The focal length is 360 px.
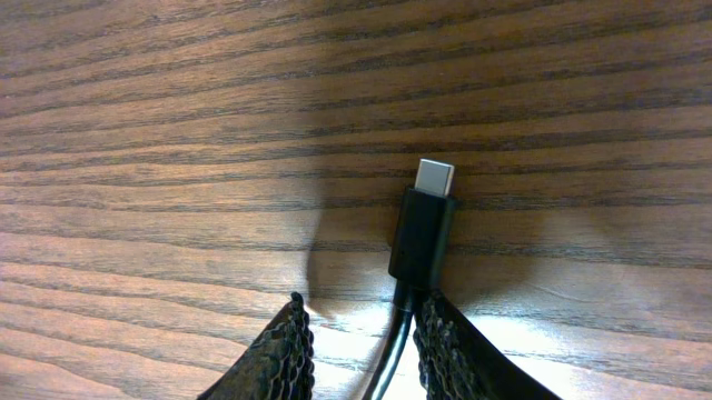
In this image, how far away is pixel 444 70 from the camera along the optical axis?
7.5 cm

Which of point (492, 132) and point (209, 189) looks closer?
point (492, 132)

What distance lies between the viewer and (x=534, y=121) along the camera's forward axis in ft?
0.243

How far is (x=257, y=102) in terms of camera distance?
0.087 m

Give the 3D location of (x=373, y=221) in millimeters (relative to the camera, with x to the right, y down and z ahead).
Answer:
(5, 6, 90)

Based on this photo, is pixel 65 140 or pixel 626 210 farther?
pixel 65 140

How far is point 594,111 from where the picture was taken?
0.071m

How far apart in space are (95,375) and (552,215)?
172 millimetres

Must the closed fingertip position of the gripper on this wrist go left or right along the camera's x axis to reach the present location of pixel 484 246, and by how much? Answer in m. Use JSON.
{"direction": "right", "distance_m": 0.031}

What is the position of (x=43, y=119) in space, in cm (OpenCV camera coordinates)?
(-9.2, -2.3, 10.6)

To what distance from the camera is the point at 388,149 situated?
8.4 centimetres

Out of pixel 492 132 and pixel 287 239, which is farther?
pixel 287 239

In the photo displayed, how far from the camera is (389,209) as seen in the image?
8.8 centimetres

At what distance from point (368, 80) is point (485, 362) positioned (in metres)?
0.060

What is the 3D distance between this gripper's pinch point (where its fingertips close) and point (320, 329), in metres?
0.014

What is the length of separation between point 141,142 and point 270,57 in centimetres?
4.6

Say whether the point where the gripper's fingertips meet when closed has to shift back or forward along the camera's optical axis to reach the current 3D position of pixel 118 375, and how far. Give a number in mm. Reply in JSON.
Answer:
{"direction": "forward", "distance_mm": 43}

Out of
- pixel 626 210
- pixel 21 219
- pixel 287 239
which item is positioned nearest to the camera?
pixel 626 210

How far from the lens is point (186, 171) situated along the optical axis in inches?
3.91

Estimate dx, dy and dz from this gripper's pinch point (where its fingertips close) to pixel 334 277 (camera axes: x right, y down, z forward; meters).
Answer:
(-0.005, -0.013, 0.003)

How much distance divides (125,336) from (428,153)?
0.411 feet

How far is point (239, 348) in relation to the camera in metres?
0.116

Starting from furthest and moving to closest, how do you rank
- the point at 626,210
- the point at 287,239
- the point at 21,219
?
the point at 21,219 > the point at 287,239 > the point at 626,210

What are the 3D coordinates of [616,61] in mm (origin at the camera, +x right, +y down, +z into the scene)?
(50, -26, 67)

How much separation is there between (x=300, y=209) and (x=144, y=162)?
1.90 inches

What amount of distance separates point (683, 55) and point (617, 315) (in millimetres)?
55

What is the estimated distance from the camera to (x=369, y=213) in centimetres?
9.0
